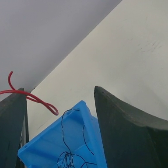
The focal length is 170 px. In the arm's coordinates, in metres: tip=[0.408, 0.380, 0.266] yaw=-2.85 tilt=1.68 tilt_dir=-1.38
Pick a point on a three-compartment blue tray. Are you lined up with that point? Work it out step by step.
Three-compartment blue tray: at (40, 151)
Spot straight below the gripper: (167, 165)
Gap right in the picture ≈ -0.230 m
Gap up in the picture ≈ 0.065 m
Picture right, in the arm's axes = (cos(yaw), sin(yaw)) = (cos(-2.85), sin(-2.85)) = (-0.958, -0.287)
Picture up, in the arm's axes = (-sin(yaw), cos(yaw)) = (0.287, -0.958)
Move = gap right · picture right + gap up · picture up = -0.230 · (-0.958, -0.287) + 0.065 · (0.287, -0.958) = (0.239, 0.004) m
Target = tip + move = (0.408, 0.380) + (0.239, 0.004) = (0.647, 0.384) m
Distance to move = √(0.239² + 0.004²) = 0.239 m
Lined up (within 0.02 m)? 0.239 ≥ 0.02, so no
